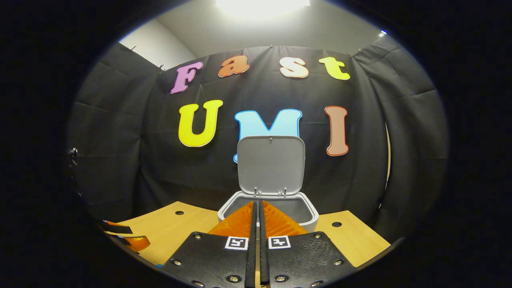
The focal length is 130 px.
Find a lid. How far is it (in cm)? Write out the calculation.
Pixel: (271, 154)
Opposite edges: (238, 165), (304, 165)
Apparent span = 304 - 238 = 66 px
Real span: about 19.1 cm
Depth = focal length * real span / apparent span = 130 * 19.1 / 66 = 37.6 cm
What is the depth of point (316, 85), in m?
0.593
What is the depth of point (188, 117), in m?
0.647
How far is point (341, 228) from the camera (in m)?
0.407
